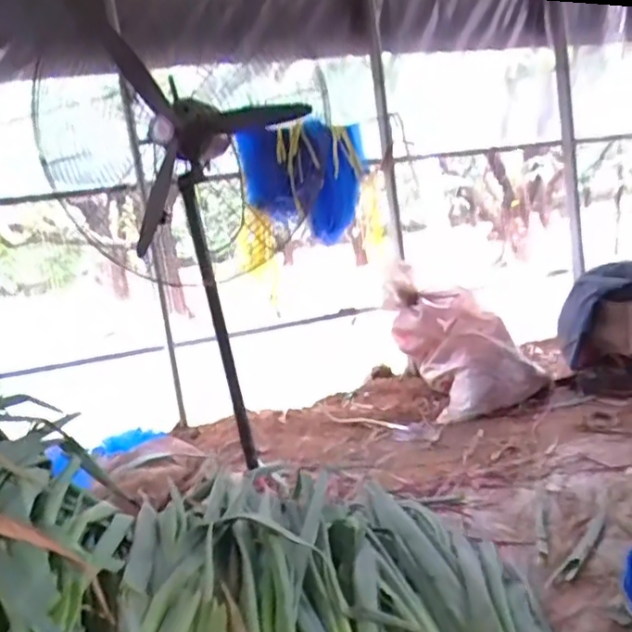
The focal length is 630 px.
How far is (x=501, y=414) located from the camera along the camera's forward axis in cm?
244.7

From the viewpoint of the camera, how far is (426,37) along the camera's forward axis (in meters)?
2.557

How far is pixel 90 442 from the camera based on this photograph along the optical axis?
262.0cm

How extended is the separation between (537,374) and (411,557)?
178.8 centimetres

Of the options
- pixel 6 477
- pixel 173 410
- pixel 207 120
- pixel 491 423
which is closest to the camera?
pixel 6 477

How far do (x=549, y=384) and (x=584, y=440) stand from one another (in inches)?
23.98

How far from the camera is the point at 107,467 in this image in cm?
202.7

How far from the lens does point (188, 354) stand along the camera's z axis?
7.854 feet

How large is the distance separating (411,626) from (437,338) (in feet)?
6.210

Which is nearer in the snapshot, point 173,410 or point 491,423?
point 491,423

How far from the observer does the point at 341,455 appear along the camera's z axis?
2100 mm

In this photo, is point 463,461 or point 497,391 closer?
point 463,461

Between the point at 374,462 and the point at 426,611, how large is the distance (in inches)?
49.47

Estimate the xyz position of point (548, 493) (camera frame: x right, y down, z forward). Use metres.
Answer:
(0.622, 0.476, 1.688)

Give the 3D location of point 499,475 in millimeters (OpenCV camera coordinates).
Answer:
(537, 466, 1836)

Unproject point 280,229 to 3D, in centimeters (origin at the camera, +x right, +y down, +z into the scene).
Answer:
(-14.4, -35.0, 254.1)

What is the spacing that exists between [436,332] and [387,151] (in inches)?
31.43

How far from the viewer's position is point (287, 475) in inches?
72.47

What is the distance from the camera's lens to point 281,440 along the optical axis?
2.217 m

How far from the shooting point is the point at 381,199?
286.2 cm

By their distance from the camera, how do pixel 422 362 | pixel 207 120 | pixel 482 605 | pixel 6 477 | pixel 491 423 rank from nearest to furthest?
pixel 6 477
pixel 482 605
pixel 207 120
pixel 491 423
pixel 422 362

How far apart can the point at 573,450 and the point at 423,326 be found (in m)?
0.827

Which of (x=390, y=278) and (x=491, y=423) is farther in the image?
(x=390, y=278)
